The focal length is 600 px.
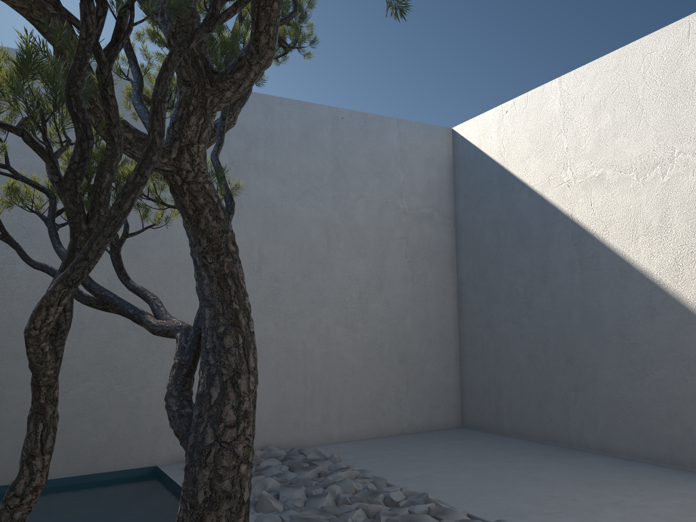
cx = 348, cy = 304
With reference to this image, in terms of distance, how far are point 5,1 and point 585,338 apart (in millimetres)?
4029

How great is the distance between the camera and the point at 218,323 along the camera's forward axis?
4.71 feet

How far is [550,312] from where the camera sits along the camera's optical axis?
4576 mm

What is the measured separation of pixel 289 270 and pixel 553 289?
203cm

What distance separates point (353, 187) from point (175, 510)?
292 cm

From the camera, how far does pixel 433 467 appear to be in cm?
387

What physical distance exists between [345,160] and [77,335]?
8.15 feet

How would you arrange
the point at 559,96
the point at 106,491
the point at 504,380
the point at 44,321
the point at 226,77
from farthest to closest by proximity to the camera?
the point at 504,380, the point at 559,96, the point at 106,491, the point at 226,77, the point at 44,321

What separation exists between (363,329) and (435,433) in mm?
1101

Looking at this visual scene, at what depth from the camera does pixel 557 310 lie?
178 inches

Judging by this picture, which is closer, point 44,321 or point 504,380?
point 44,321

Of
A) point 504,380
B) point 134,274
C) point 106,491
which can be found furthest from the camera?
point 504,380

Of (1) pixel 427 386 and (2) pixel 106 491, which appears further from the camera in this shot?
(1) pixel 427 386

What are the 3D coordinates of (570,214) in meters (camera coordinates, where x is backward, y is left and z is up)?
(-4.41, -1.63, 0.66)

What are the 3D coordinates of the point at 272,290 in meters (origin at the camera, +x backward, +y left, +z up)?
(-4.63, 0.58, 0.11)

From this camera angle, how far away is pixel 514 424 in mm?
4903

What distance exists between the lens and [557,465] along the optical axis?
3864 millimetres

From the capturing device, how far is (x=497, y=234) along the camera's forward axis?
5.07m

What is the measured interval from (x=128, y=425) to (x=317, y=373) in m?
1.46

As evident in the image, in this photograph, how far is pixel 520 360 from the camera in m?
4.83

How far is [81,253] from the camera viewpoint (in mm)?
903

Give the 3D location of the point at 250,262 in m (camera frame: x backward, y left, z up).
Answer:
(-4.55, 0.74, 0.32)

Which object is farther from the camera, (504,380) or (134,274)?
(504,380)
